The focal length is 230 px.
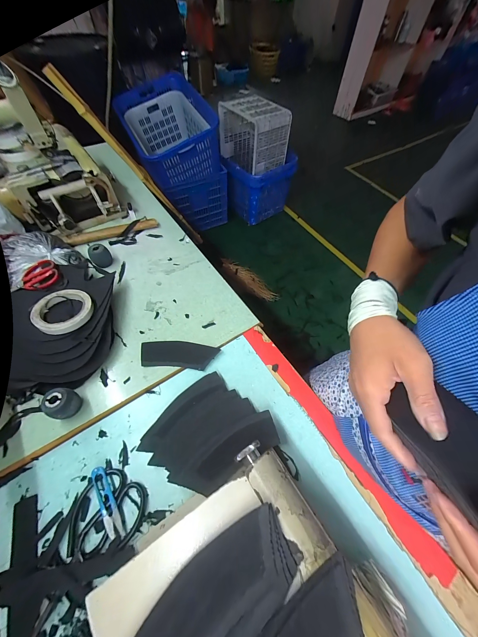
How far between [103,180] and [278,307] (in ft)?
3.547

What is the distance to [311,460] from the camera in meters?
0.396

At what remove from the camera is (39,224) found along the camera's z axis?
637 mm

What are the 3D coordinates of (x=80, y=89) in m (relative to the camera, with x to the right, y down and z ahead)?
(-1.167, -1.683, 1.721)

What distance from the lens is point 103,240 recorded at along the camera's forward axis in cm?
65.6

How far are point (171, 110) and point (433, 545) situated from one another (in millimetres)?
2226

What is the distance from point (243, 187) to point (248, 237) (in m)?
0.333

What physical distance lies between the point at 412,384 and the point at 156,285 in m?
0.542

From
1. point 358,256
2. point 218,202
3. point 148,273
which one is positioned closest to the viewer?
point 148,273

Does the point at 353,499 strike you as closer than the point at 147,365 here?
Yes

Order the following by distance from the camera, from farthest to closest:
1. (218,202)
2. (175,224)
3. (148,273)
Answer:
(218,202) → (175,224) → (148,273)

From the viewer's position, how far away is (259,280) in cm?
144.9

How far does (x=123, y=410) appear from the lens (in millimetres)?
437

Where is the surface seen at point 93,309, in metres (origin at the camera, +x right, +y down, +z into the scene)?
(-0.299, -0.019, 0.482)

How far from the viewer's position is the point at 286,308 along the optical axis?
1474 millimetres

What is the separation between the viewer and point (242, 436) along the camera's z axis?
38.9 centimetres

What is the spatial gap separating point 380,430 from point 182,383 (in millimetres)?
346

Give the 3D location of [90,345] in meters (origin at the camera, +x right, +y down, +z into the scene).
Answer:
(-0.286, 0.052, 0.450)

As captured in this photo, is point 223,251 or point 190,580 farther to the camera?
point 223,251

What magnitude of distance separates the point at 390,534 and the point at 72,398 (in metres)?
0.543

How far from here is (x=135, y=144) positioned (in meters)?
1.288

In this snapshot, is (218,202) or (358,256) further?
(358,256)

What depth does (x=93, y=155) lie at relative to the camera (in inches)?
38.28
